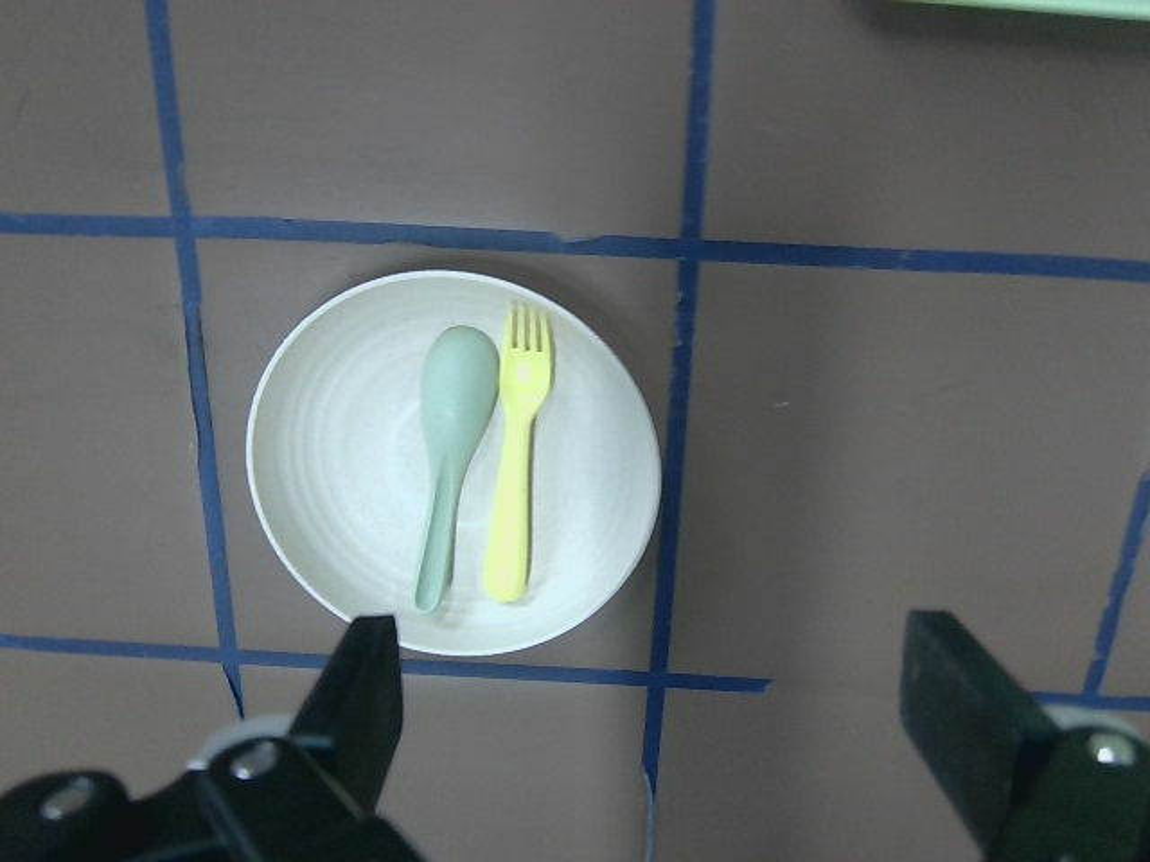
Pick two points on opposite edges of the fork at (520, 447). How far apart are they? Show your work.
True span ≈ 15.5 cm
Edge pixels: (508, 601), (531, 307)
Apparent span = √((531 - 508)² + (601 - 307)²) = 295 px
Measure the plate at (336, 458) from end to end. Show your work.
True span ≈ 20.0 cm
Edge pixels: (247, 463), (658, 463)
Apparent span = 658 - 247 = 411 px
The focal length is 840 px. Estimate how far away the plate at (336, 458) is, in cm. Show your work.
Depth = focal length · true span / apparent span = 840 · 20.0 / 411 = 40.9 cm
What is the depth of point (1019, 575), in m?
0.442
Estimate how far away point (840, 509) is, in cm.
43.2
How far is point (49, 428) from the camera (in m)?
0.427
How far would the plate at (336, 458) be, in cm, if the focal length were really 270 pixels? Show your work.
Depth = focal length · true span / apparent span = 270 · 20.0 / 411 = 13.1 cm
